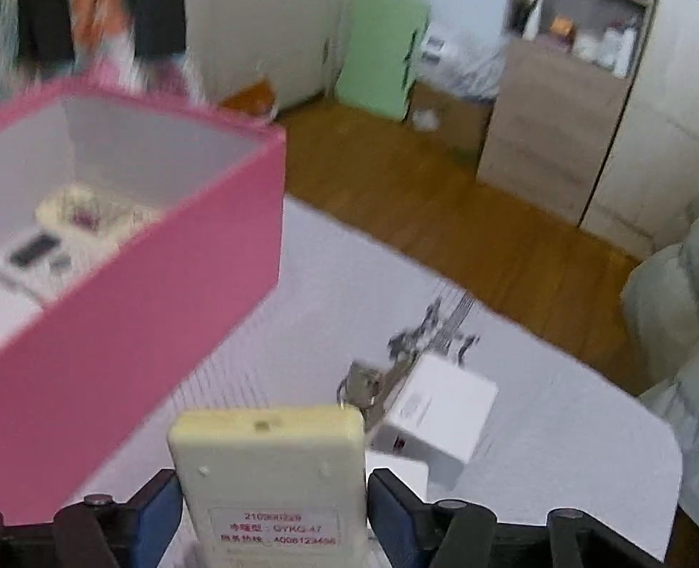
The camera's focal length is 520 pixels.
What's the depth of the cream remote at pixel (272, 481) in this frame?
around 11.3 centimeters
I need to know: is the pink box at pixel (108, 324) nearer the camera than the spot at (246, 477) is? True or false?
false
I want to know how far the spot at (326, 107) is from the camera.
around 241.7 centimeters
What depth would a depth sensor at the camera report for the spot at (656, 41)?
around 140.2 centimeters
How much distance separates the camera from the spot at (264, 258)?
around 31.8 centimeters
Need the farther of the spot at (235, 287) and the spot at (408, 215) from the camera.
the spot at (408, 215)
